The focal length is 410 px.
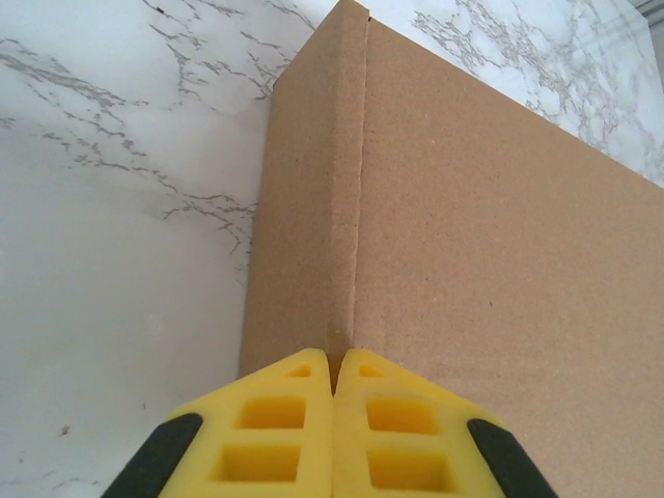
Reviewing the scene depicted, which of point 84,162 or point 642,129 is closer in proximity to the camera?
point 84,162

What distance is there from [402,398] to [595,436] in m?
0.169

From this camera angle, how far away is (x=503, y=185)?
0.160 meters

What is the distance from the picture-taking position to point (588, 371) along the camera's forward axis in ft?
0.604

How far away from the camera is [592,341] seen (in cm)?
18.9

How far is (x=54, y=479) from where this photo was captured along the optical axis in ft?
0.314

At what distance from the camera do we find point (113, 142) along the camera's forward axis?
0.379 feet

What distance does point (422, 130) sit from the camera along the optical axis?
0.448 ft

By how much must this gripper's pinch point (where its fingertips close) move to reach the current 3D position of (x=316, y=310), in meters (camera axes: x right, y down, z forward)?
(-0.004, -0.014, 0.003)

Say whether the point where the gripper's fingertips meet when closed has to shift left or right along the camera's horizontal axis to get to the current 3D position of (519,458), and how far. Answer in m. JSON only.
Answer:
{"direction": "right", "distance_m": 0.024}

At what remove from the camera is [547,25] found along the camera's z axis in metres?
0.336

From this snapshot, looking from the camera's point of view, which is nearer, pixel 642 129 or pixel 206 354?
pixel 206 354

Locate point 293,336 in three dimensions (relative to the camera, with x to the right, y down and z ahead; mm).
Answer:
(-10, 23, 106)

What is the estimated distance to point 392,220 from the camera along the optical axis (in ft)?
0.406

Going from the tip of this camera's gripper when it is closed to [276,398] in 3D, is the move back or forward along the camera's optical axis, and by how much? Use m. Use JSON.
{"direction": "back", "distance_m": 0.025}

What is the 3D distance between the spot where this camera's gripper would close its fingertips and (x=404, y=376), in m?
0.022

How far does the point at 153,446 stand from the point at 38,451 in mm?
62

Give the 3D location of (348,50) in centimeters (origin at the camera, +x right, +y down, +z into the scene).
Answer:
(0.5, -5.6, 11.4)

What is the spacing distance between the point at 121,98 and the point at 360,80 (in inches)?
2.76

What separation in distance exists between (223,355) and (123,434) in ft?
0.108

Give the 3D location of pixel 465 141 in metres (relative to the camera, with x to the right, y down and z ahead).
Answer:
(0.050, -0.039, 0.150)

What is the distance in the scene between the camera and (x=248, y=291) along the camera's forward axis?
13.3 centimetres

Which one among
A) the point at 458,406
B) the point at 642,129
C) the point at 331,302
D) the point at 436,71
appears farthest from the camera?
the point at 642,129

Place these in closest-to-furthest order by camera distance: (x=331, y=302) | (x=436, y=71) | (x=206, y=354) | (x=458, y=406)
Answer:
1. (x=458, y=406)
2. (x=331, y=302)
3. (x=206, y=354)
4. (x=436, y=71)

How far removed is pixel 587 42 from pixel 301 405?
47.5 cm

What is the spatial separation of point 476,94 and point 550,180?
0.187 feet

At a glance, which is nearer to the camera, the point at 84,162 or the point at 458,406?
the point at 458,406
